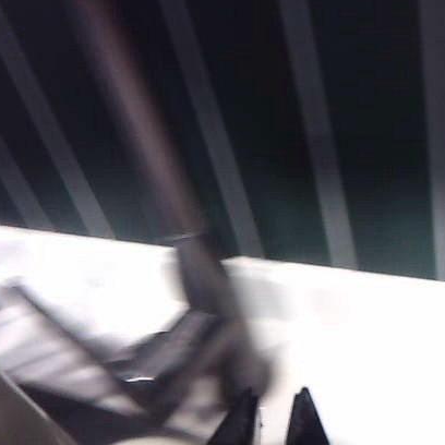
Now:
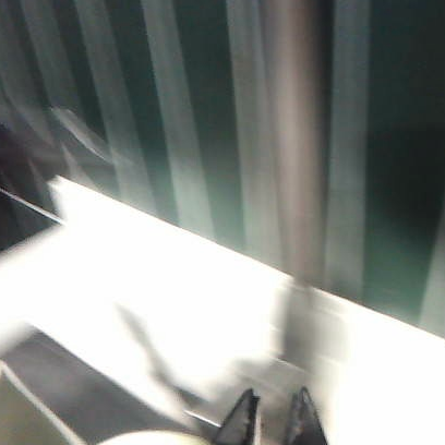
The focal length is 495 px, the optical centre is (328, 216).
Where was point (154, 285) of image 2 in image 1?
[78, 303]
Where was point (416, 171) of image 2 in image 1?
[273, 121]
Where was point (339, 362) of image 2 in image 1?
[266, 323]
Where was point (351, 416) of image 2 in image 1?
[283, 364]
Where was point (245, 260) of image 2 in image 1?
[156, 251]
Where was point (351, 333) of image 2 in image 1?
[267, 290]
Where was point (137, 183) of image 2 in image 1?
[35, 206]
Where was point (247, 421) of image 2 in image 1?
on the gripper
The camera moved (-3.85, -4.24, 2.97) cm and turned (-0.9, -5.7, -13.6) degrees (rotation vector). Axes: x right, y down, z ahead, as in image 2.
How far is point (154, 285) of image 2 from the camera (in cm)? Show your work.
Match in image 1: (78, 303)
Lens distortion: small
Corrected for the turn = (78, 303) rotated by (0.9, 5.7, 13.6) degrees = (125, 239)
Shift in y = 239 - 285 = -46 px
Pixels from centre = 239 - 216 = 23 px
Depth = (focal length * move down - pixels from centre * move ahead) / shift = (495 * (-4.24) - 23 * 2.97) / (-46) = (-2098.8 - 68.31) / (-46) = -2167.11 / (-46) = 47.1 cm
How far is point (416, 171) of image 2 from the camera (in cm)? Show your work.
Match in image 1: (273, 121)
Lens distortion: small
Corrected for the turn = (273, 121) rotated by (0.9, 5.7, 13.6) degrees = (347, 109)
Shift in x = 347 - 416 = -69 px
Pixels from centre = 347 - 328 = 19 px
Depth = (focal length * move right - pixels from centre * move ahead) / shift = (495 * (-3.85) - 19 * 2.97) / (-69) = (-1905.75 - 56.43) / (-69) = -1962.18 / (-69) = 28.4 cm
